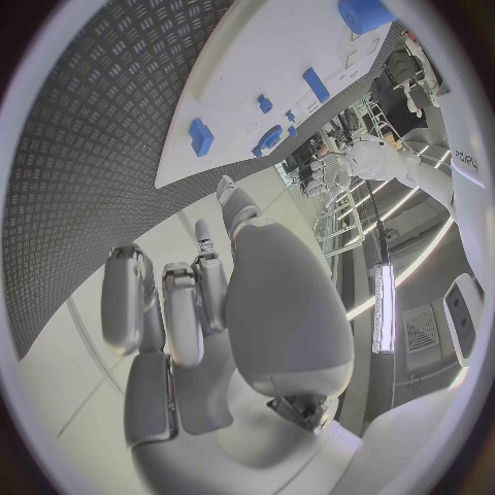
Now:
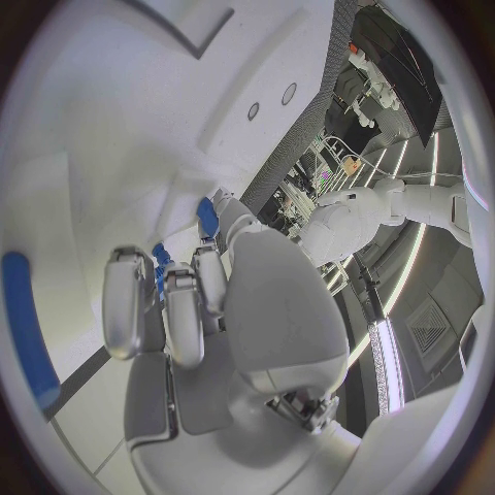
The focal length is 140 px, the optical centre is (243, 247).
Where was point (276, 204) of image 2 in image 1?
[311, 150]
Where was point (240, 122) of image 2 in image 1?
[336, 78]
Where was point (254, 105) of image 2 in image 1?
[342, 75]
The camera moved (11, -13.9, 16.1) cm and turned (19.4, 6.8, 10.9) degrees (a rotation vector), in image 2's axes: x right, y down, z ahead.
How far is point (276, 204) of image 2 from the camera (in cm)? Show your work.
Same point in image 1: (311, 150)
Lens distortion: too large to triangulate
Depth ≈ 186.8 cm
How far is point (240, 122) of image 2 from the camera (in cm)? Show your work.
Same point in image 1: (336, 78)
Lens distortion: too large to triangulate
Depth ≈ 9.1 cm
